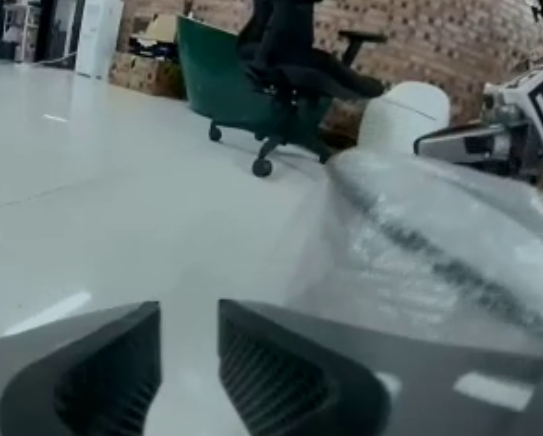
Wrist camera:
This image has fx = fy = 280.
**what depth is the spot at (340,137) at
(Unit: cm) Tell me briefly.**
The spot at (340,137) has a depth from the camera of 213.3 centimetres.

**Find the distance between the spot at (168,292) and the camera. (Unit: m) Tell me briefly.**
The spot at (168,292) is at a depth of 0.384 metres.

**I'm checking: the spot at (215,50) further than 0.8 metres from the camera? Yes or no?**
Yes.

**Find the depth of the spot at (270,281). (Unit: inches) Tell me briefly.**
The z-distance from the camera to the spot at (270,281) is 19.6 inches.

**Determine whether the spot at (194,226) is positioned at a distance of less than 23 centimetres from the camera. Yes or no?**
No.

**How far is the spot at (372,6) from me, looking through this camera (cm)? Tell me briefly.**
In camera coordinates, the spot at (372,6) has a depth of 172.4 centimetres.

